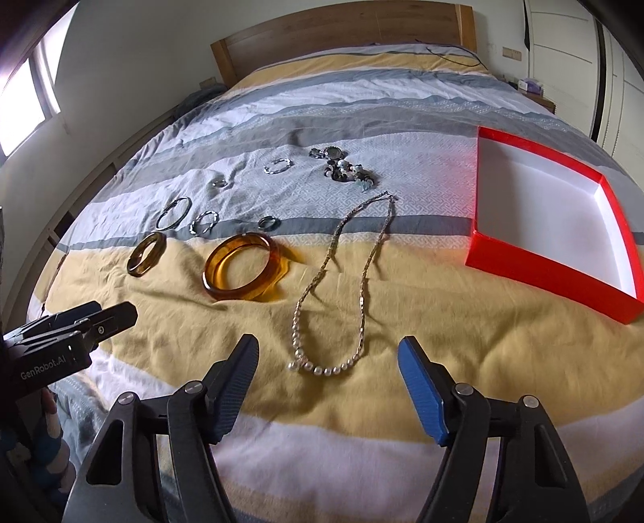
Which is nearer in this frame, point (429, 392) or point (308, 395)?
point (429, 392)

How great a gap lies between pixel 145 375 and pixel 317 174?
29.4cm

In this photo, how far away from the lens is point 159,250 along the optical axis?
0.267 meters

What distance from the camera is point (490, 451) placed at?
93 millimetres

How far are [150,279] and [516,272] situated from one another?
1.180 feet

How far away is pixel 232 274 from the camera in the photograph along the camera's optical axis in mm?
213

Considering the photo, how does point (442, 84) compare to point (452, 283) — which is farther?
point (442, 84)

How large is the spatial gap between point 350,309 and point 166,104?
223.2cm

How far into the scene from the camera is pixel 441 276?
0.559 feet

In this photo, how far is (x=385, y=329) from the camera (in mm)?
159

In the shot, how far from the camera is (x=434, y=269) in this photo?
0.575 ft

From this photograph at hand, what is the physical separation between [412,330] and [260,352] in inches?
4.11

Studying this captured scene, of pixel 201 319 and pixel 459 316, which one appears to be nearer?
pixel 459 316

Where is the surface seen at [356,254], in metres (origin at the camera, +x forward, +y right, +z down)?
(0.201, 0.023, -0.017)

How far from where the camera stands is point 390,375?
0.460 ft

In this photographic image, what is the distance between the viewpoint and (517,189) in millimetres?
208

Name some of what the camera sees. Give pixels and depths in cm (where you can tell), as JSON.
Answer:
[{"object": "red box", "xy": [495, 258], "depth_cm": 14.7}, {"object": "necklace", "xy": [322, 368]}]

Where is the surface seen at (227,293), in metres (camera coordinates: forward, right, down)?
(0.194, -0.083, 0.016)
